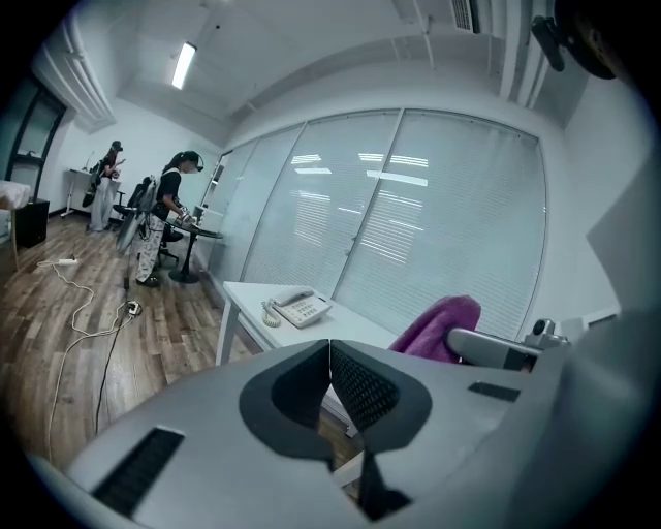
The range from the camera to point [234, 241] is 1.8 m.
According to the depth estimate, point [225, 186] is 2.4 m from the camera.
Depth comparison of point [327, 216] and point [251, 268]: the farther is point [251, 268].
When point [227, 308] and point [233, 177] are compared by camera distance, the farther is point [233, 177].
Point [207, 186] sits 3.1 m from the camera.
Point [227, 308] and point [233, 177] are 2.6 m apart.
